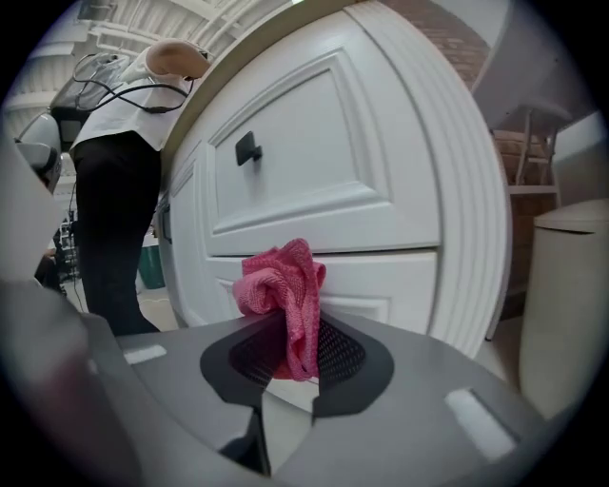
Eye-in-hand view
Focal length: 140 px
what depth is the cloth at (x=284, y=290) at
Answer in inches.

around 3.8 in

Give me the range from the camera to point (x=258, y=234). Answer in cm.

around 15.2 cm

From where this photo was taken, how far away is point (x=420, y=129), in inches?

around 2.6 in

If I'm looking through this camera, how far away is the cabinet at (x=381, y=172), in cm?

around 8.6 cm

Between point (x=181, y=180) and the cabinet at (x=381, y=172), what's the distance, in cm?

around 44.5 cm

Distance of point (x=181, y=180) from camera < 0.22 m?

no

